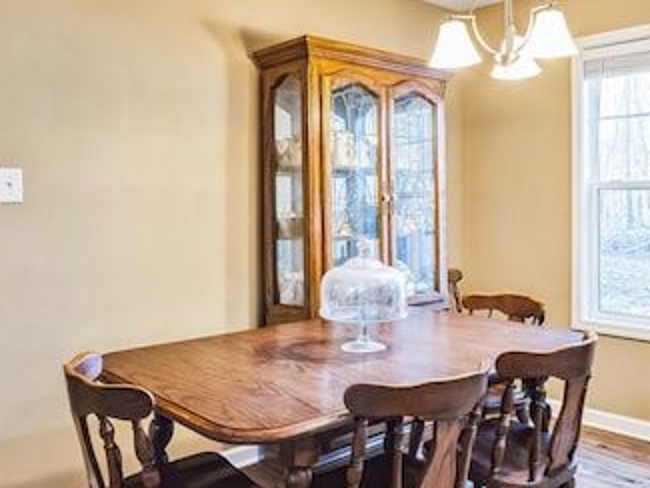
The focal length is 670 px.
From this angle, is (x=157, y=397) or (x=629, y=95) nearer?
(x=157, y=397)

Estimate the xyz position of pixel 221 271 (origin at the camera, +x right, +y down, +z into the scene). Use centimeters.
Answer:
(-47, 12, 321)

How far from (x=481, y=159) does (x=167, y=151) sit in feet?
6.70

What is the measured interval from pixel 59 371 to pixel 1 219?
62cm

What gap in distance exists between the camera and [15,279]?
2634mm

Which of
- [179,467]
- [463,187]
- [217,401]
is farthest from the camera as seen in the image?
[463,187]

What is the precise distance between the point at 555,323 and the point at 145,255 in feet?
7.58

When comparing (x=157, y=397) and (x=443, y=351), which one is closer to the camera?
(x=157, y=397)

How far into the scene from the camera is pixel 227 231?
3221 millimetres

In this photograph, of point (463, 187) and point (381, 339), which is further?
point (463, 187)

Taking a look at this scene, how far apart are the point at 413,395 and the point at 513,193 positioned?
2.69 metres

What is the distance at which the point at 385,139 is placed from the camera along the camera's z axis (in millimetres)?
3363

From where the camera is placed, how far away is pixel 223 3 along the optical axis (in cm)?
317

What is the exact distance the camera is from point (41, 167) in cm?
268

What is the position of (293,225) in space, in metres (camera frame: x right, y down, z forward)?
(-0.14, -0.10, 3.24)

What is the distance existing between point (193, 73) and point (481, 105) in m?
1.91

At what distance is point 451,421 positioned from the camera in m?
1.65

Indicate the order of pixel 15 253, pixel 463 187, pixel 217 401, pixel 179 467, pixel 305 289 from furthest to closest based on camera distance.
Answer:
pixel 463 187 > pixel 305 289 > pixel 15 253 > pixel 179 467 > pixel 217 401

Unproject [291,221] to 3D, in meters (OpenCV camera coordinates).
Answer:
(-0.15, -0.11, 3.25)

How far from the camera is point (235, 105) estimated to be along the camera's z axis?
10.6ft

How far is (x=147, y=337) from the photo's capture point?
2996 mm

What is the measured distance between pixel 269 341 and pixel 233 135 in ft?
3.98

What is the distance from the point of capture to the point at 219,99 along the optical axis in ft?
10.4
